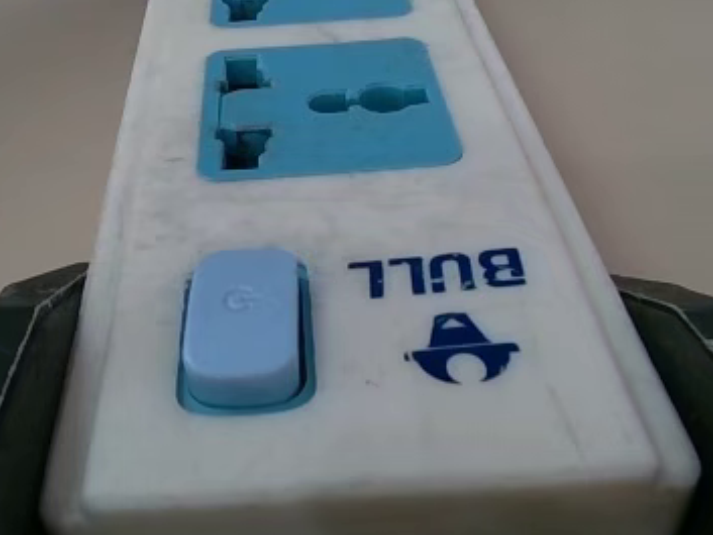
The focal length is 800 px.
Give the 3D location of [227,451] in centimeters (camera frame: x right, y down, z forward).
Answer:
(-1.1, 1.6, 6.8)

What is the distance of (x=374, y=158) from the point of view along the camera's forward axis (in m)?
0.10

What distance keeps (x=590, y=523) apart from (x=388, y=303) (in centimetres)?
2.6

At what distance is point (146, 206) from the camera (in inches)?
3.58

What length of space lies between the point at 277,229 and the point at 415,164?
0.02 metres

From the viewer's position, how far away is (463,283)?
0.08m

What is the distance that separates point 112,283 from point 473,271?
3.7 centimetres

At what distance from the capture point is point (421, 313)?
7.9cm

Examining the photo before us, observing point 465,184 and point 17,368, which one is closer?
point 17,368

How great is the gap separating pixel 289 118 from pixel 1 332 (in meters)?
0.05

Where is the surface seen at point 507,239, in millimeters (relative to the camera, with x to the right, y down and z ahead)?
(16, -3, 86)

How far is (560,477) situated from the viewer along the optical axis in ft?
0.22

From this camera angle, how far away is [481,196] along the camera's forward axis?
9.2cm

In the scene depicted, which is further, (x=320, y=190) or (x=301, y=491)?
(x=320, y=190)

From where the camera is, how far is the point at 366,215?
8.9 centimetres

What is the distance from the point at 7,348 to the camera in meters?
0.07

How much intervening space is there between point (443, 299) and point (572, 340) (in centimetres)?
1.2

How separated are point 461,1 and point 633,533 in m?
0.09

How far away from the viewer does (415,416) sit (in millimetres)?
71

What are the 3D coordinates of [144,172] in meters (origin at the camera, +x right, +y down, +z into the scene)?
(-0.026, -0.012, 0.096)

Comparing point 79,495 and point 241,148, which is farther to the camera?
point 241,148
